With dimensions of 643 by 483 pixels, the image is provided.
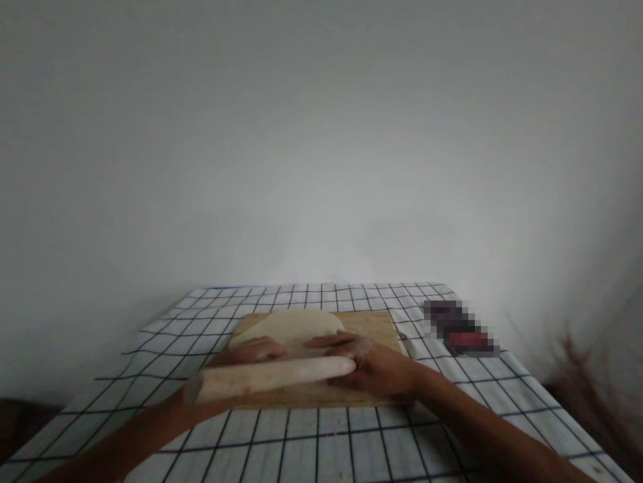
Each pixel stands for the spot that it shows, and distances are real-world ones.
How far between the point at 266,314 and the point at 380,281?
31.7 cm

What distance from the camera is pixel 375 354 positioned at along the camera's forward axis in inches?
10.29

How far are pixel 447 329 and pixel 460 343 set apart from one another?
4.2cm

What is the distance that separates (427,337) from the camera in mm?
378

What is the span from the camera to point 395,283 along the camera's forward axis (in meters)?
0.578

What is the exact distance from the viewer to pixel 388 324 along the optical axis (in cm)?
40.6

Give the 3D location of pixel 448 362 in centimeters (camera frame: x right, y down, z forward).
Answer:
(21.1, 26.5, 32.3)

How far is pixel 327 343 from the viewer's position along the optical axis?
31.4 cm

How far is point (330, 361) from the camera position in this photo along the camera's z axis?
0.247 meters

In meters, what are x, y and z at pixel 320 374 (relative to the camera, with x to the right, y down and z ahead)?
(0.001, 0.191, 0.230)

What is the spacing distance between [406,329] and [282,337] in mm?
236

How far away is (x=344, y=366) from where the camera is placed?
25.5 cm

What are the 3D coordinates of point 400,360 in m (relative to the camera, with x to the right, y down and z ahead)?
(0.100, 0.196, 0.251)

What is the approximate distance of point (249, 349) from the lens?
30.0cm

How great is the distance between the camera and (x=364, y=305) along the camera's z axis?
488 mm
